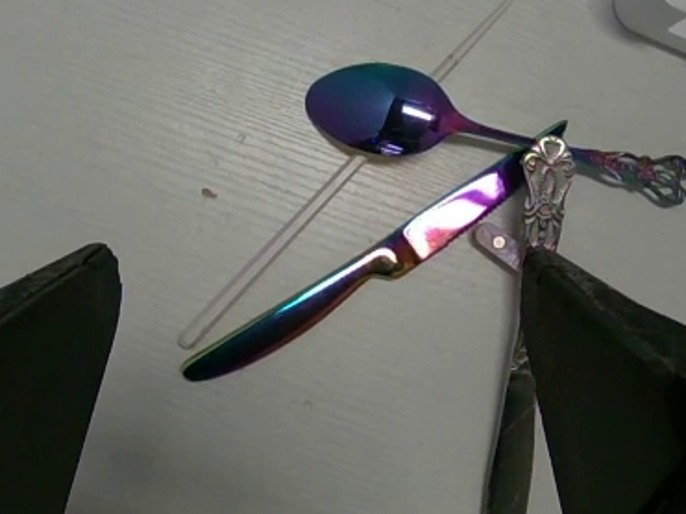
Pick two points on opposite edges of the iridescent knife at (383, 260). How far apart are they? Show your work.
True size ≈ 18.0 cm
Edges: (198, 380), (521, 172)
Size in pixels = √((521 - 198)² + (380 - 172)²) = 384 px
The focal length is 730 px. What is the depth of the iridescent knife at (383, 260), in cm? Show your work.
Distance from the camera = focal length × true size / size in pixels = 730 × 18.0 / 384 = 34.2 cm
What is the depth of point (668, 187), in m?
0.367
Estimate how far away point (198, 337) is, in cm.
32.2
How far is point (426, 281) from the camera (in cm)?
34.2
